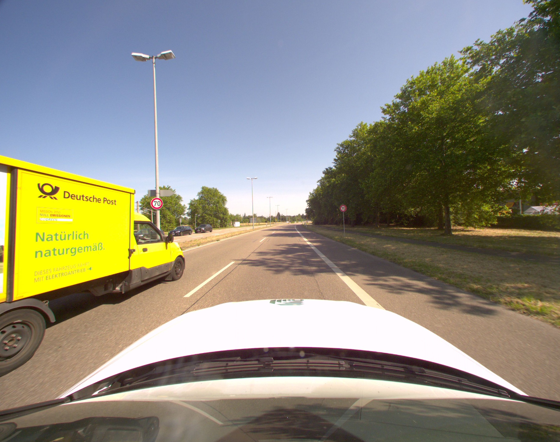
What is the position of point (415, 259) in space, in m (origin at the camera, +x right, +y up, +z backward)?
(4.70, -1.42, -7.52)

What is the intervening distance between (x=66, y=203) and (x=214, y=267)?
492 centimetres

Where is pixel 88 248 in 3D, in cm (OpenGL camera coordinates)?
(-283, -41, -304)

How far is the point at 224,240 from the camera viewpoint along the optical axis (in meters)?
17.7

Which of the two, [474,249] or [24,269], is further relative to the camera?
[474,249]

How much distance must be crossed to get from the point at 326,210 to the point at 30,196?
49.6 m

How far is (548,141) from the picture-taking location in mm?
7616

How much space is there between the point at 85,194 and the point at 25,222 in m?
0.78

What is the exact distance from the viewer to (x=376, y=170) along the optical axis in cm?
2144

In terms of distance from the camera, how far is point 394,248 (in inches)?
433

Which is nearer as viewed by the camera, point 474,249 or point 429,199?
point 474,249

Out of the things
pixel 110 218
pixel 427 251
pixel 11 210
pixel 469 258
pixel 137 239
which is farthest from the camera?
pixel 427 251

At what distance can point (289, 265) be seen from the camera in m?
7.35

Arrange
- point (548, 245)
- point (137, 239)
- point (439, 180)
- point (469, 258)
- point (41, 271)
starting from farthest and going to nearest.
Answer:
point (439, 180), point (548, 245), point (469, 258), point (137, 239), point (41, 271)

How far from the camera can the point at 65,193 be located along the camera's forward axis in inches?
108

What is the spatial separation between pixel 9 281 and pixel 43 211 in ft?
2.61

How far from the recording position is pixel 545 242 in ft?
46.7

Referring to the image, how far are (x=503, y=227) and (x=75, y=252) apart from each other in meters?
44.5

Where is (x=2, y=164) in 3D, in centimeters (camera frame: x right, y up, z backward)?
(-284, 55, -212)

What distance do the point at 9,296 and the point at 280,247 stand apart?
36.1ft

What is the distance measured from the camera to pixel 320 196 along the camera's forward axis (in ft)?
170

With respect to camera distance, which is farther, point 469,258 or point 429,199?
point 429,199

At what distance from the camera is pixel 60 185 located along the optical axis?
8.85 ft
